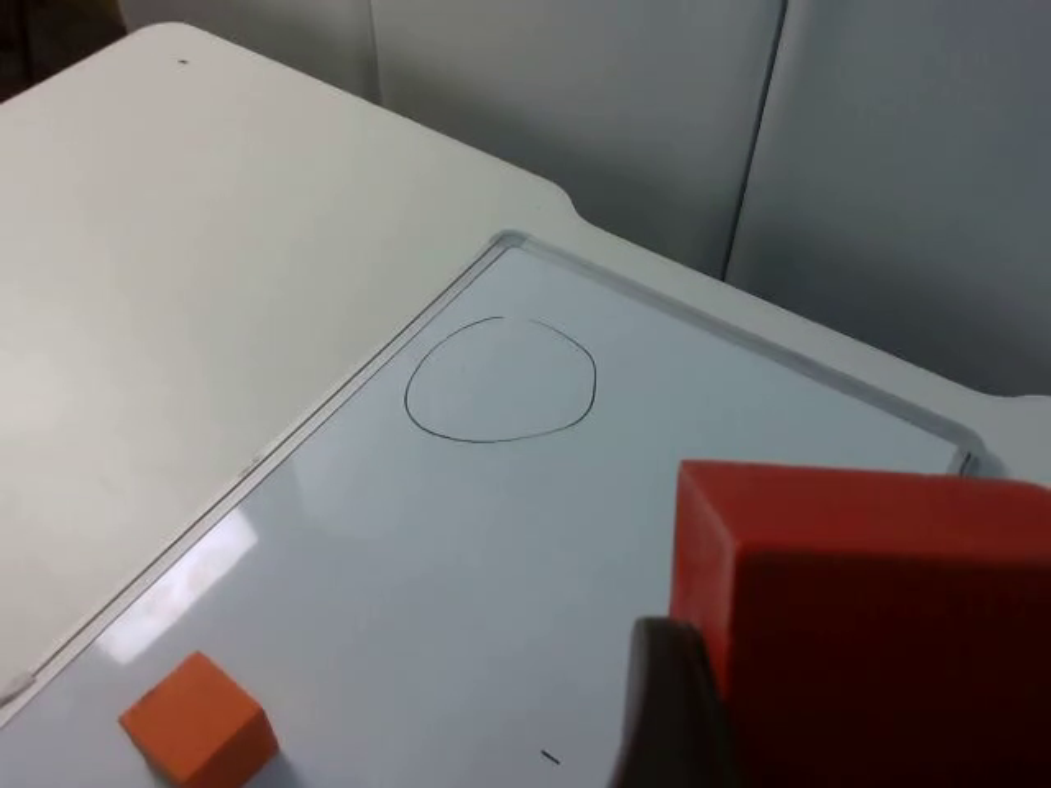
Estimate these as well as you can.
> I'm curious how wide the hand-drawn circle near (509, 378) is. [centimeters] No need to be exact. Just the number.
13
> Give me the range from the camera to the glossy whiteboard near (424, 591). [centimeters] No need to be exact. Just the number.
60
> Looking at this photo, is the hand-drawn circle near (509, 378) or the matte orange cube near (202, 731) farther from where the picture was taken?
hand-drawn circle
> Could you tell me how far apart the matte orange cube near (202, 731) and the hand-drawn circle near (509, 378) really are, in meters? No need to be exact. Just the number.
0.32
